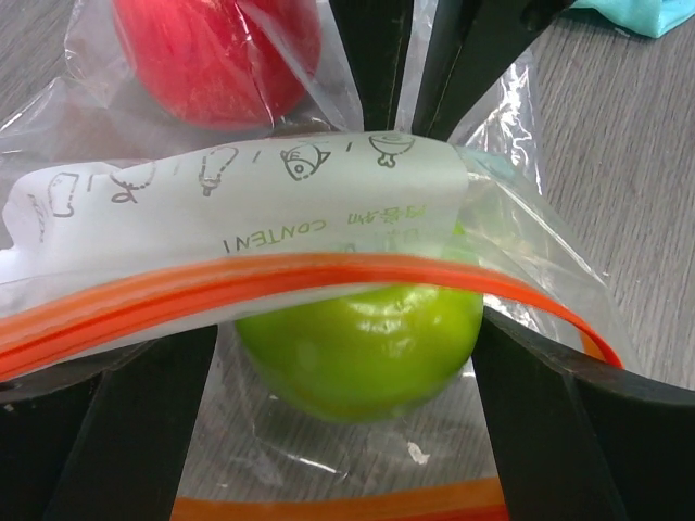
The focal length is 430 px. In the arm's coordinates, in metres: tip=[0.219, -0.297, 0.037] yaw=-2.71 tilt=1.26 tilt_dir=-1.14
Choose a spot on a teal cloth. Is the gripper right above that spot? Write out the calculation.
Teal cloth: at (653, 18)
Going straight down, the gripper lands at: (341, 310)
Error right in the image ≈ 0.153 m
Error up in the image ≈ 0.151 m
Image right, in the arm's axes = (cos(yaw), sin(yaw)) = (cos(-2.71), sin(-2.71)) = (-0.908, -0.418)
Image up, in the arm's axes = (-sin(yaw), cos(yaw)) = (0.418, -0.908)
Move = error right × image right + error up × image up = 0.153 × (-0.908, -0.418) + 0.151 × (0.418, -0.908) = (-0.076, -0.201) m
Target = tip + move = (0.219, -0.297) + (-0.076, -0.201) = (0.143, -0.498) m
Distance to move = √((-0.076)² + (-0.201)²) = 0.215 m
Lined up (within 0.02 m)? 0.215 ≥ 0.02, so no
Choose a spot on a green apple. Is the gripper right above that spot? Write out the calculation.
Green apple: at (353, 358)
Going straight down, the gripper lands at: (341, 310)
Error right in the image ≈ 0.004 m
Error up in the image ≈ -0.024 m
Image right, in the arm's axes = (cos(yaw), sin(yaw)) = (cos(-2.71), sin(-2.71)) = (-0.908, -0.418)
Image up, in the arm's axes = (-sin(yaw), cos(yaw)) = (0.418, -0.908)
Move = error right × image right + error up × image up = 0.004 × (-0.908, -0.418) + (-0.024) × (0.418, -0.908) = (-0.014, 0.020) m
Target = tip + move = (0.219, -0.297) + (-0.014, 0.020) = (0.205, -0.277) m
Distance to move = √((-0.014)² + 0.020²) = 0.024 m
Lined up (within 0.02 m)? 0.024 ≥ 0.02, so no
